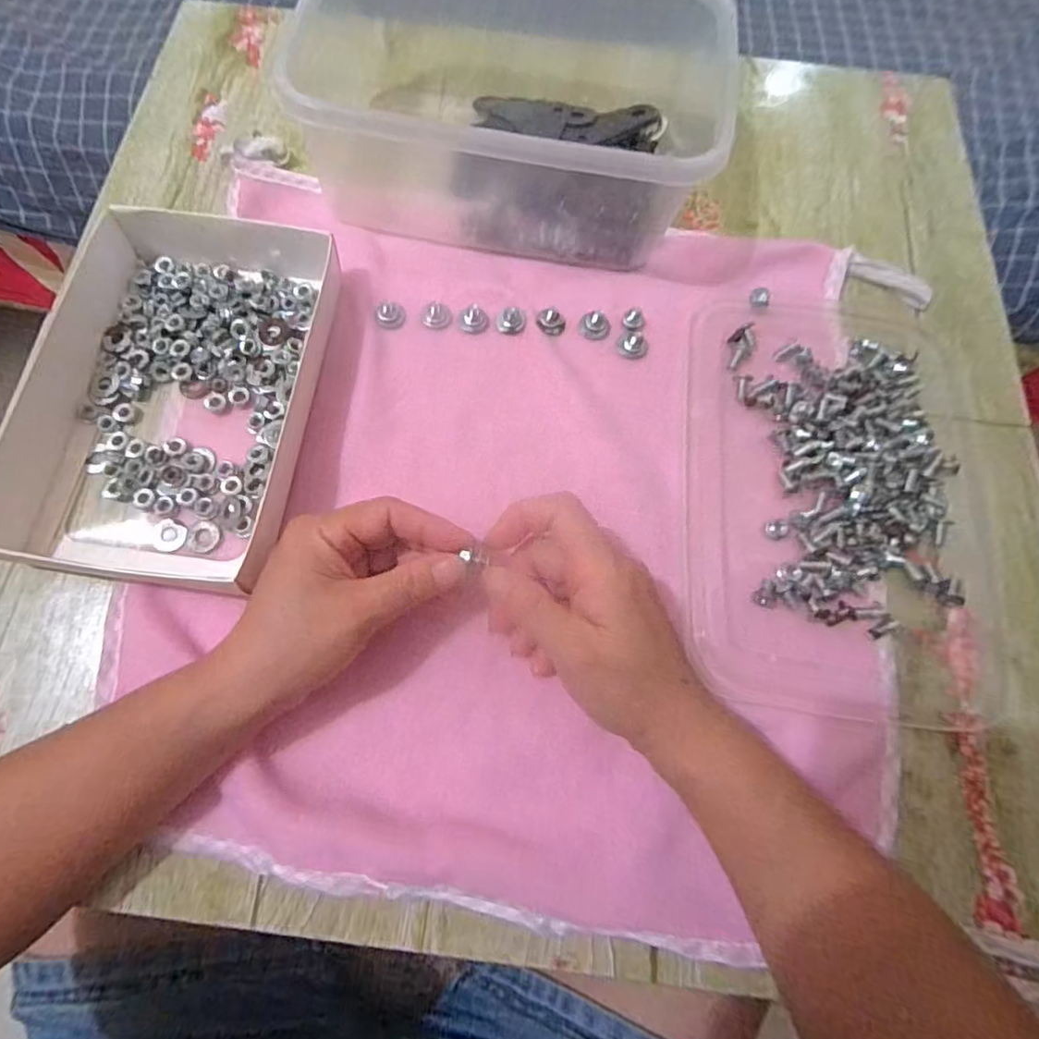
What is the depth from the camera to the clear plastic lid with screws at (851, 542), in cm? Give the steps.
Opposite edges: (832, 315), (832, 714)
Physical size across the line of sight ≈ 21.7 cm
Size in pixels = 714 - 315 = 399 px
Focal length ≈ 570 px
Distance from the camera = focal length · physical size / size in pixels = 570 · 21.7 / 399 = 31.0 cm
